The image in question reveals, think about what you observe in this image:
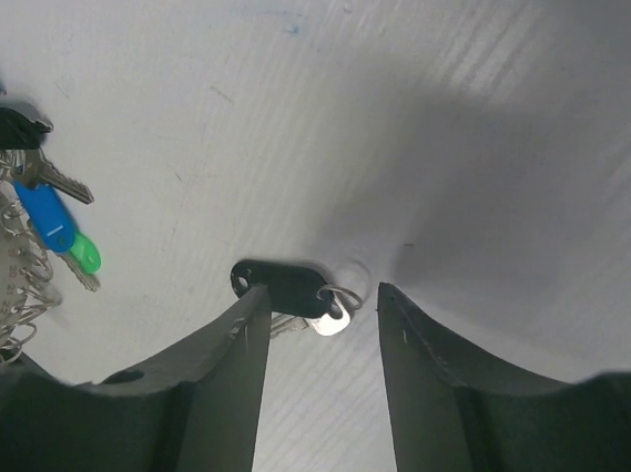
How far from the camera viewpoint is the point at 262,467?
243 millimetres

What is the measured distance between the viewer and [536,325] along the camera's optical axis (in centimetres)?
13.6

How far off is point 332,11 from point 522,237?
0.088 m

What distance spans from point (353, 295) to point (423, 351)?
78 millimetres

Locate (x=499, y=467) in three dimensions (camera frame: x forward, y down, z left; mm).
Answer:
(53, 29, -23)

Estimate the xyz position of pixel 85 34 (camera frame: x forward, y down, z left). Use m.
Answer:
(0.174, -0.080, 0.091)

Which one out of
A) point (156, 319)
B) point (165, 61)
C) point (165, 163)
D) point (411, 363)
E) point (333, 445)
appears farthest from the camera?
point (156, 319)

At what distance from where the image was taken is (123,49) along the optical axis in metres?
0.168

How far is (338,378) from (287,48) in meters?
0.132

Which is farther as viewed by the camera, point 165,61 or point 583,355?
point 165,61

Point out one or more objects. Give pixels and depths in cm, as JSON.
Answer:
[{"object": "black key", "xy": [283, 286], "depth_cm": 17.4}]

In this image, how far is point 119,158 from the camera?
0.194 metres

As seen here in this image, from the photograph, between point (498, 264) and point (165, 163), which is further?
point (165, 163)

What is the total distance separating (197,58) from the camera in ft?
0.507

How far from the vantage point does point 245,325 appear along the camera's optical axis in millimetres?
105

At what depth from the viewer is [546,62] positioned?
0.355ft

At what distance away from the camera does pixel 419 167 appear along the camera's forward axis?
0.134m

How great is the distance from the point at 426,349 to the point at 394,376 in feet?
0.104
